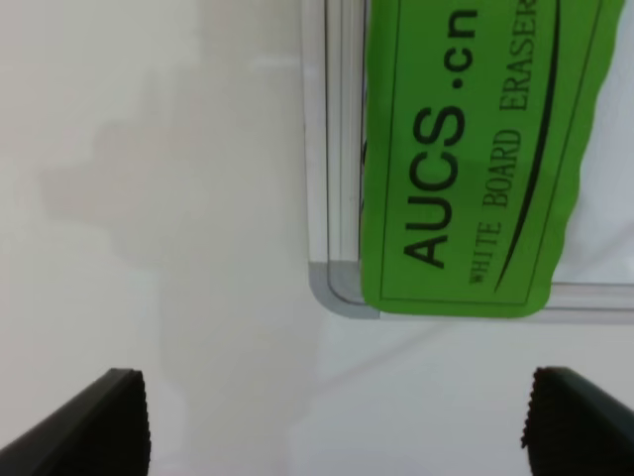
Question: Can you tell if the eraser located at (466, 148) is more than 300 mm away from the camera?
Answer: No.

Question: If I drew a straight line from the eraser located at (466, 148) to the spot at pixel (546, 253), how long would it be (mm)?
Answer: About 45 mm.

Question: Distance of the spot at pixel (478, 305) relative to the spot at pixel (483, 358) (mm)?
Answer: About 60 mm.

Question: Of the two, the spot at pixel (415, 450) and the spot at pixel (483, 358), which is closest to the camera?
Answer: The spot at pixel (483, 358).

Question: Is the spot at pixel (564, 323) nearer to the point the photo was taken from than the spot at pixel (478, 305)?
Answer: No.

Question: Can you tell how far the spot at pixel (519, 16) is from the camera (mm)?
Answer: About 148 mm.

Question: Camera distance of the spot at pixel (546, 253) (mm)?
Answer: About 186 mm.

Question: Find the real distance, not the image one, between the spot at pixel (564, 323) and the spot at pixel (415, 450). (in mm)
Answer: About 99 mm.

